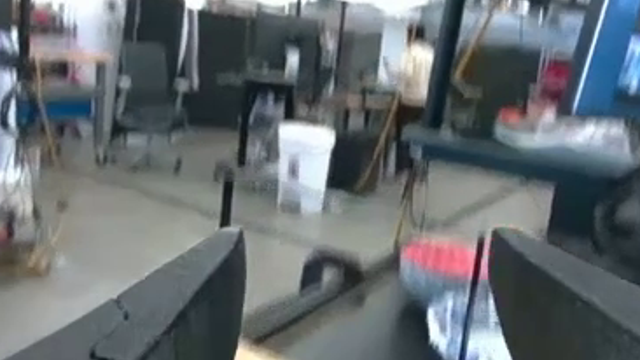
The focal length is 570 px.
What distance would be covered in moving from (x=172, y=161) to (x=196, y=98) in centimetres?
82.7

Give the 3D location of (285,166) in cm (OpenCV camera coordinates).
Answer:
(-26.9, -10.7, 448.1)

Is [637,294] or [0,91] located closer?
[637,294]

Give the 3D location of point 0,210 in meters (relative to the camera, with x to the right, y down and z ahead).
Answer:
(-1.731, 0.165, 3.060)

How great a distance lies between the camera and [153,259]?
10.191 feet

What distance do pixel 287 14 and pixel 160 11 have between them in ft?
4.705

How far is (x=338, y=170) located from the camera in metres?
4.722

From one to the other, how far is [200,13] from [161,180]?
75.35 inches

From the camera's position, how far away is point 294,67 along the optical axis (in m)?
5.176

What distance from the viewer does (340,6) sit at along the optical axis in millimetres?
5465

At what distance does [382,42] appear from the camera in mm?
5488

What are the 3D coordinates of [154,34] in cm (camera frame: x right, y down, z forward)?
(-169.4, -149.9, 572.9)

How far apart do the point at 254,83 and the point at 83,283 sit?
2.825 meters

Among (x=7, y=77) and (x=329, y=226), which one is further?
(x=329, y=226)

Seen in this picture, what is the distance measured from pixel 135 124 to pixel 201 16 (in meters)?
1.321

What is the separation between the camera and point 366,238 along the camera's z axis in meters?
3.861

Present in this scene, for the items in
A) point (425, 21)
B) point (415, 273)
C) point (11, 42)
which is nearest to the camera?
point (415, 273)

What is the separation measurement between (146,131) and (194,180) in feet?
2.745

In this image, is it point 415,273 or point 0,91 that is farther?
point 0,91

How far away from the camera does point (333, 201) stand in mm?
4674

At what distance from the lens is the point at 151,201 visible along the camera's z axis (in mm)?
4179

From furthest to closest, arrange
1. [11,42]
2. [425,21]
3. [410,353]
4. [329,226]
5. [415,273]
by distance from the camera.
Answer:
1. [425,21]
2. [329,226]
3. [11,42]
4. [415,273]
5. [410,353]

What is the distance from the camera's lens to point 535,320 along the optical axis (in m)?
0.089
